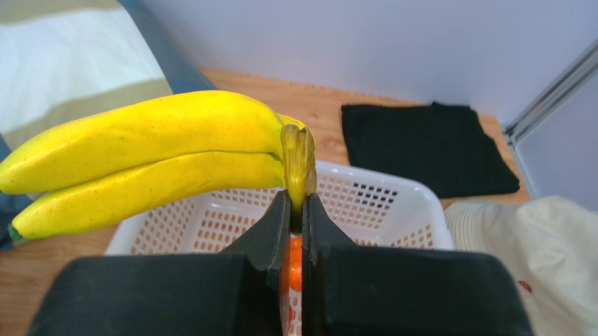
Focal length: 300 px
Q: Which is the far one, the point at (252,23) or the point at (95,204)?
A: The point at (252,23).
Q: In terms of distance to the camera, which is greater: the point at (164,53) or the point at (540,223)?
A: The point at (164,53).
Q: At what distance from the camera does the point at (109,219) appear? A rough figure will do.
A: 14 cm.
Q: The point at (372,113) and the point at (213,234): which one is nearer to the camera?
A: The point at (213,234).
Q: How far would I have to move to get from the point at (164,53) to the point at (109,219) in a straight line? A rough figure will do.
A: 36 cm.
